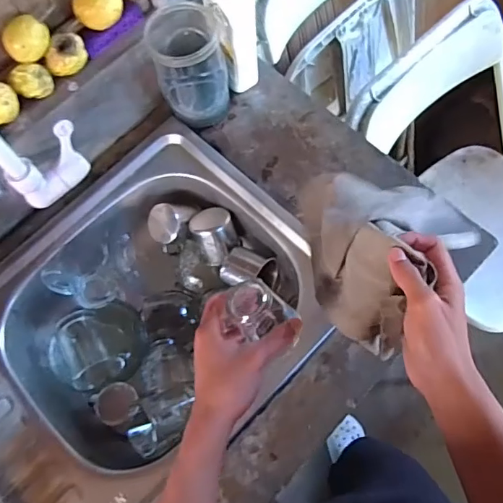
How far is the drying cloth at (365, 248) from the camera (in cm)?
50.3
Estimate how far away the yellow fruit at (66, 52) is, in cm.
64.2
